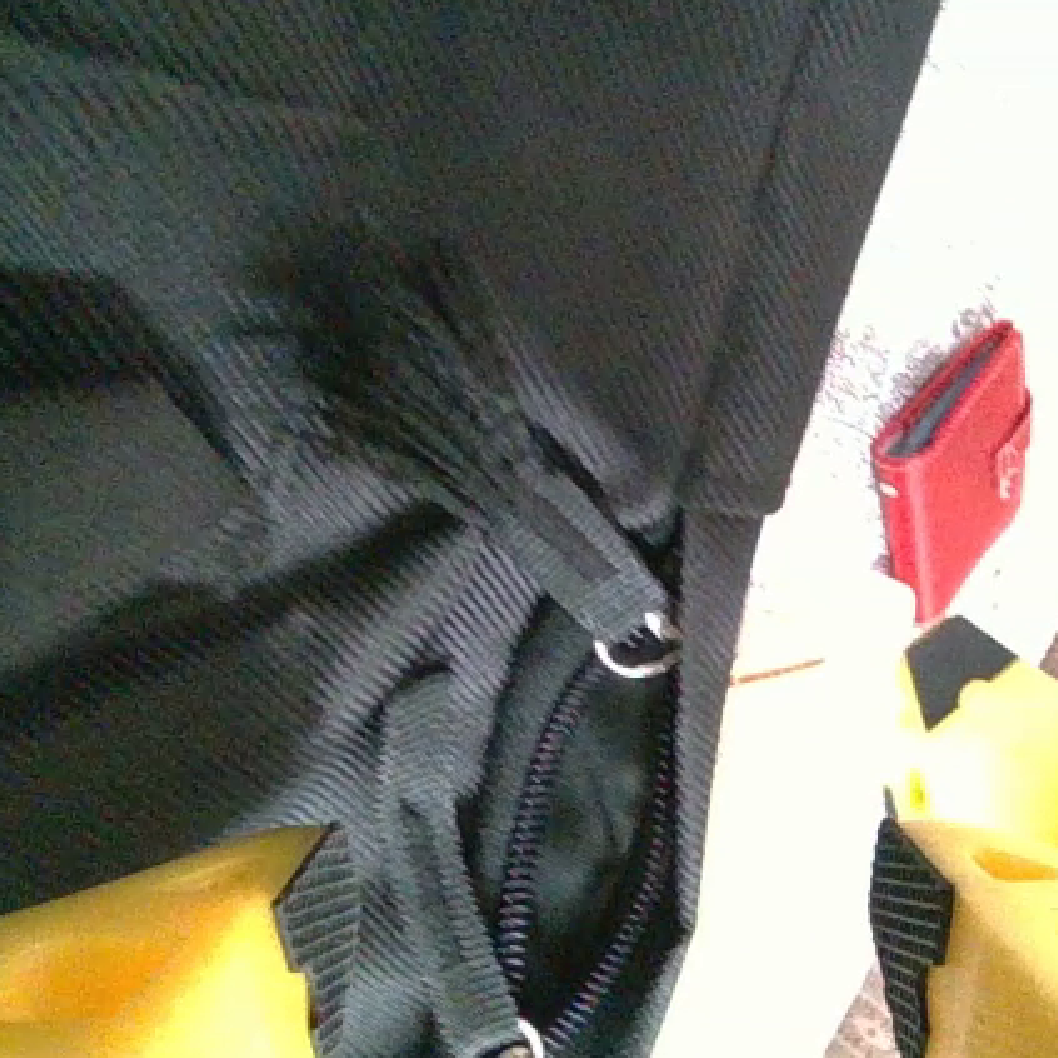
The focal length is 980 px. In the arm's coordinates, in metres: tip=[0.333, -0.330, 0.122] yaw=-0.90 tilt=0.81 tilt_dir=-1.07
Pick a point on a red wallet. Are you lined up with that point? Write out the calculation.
Red wallet: at (949, 458)
Going straight down, the gripper lands at: (146, 486)
Offset right in the picture ≈ 0.245 m
Offset up in the picture ≈ -0.090 m, ignoring height (the point only appears above the landing spot because of the viewpoint)
Picture right, in the arm's axes = (cos(yaw), sin(yaw)) = (cos(-0.90), sin(-0.90)) = (0.622, -0.783)
Picture up, in the arm's axes = (-sin(yaw), cos(yaw)) = (0.783, 0.622)
Move = offset right * picture right + offset up * picture up = 0.245 * (0.622, -0.783) + (-0.090) * (0.783, 0.622) = (0.082, -0.248) m
Goal = tip + move = (0.333, -0.330) + (0.082, -0.248) = (0.415, -0.578) m
Length of the move = sqrt(0.082^2 + (-0.248)^2) = 0.261 m
Lined up (within 0.02 m)? 0.261 >= 0.02, so no
